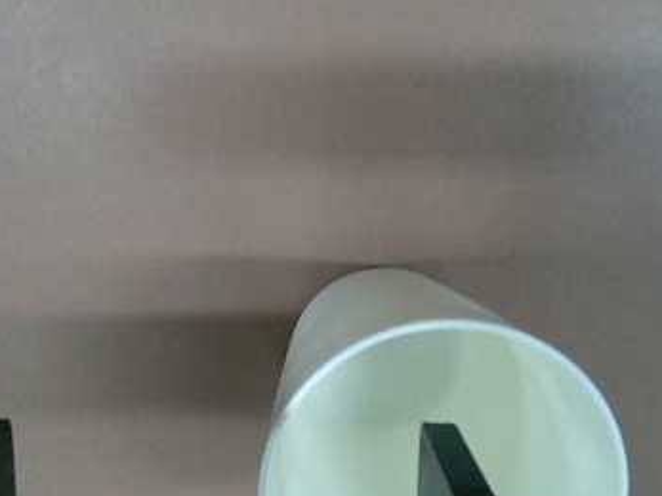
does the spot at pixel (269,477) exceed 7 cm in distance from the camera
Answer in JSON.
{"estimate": true}
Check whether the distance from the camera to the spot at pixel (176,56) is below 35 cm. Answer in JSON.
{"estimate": true}
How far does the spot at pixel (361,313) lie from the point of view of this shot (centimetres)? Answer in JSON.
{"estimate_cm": 18.0}
